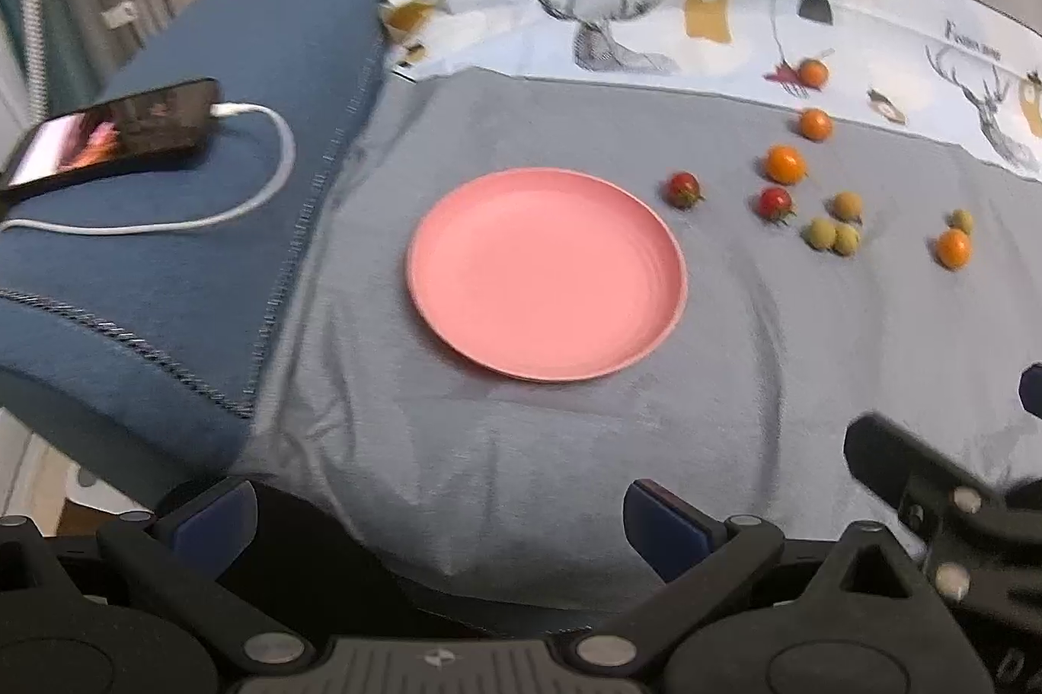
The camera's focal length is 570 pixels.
Of the two, the pink plate and the phone, the one nearest the camera is the phone.
The pink plate is approximately 19.9 centimetres in width.
Measured point to point, the phone at pixel (x=147, y=131) and the red tomato at pixel (x=773, y=203) are 48.0 centimetres apart.
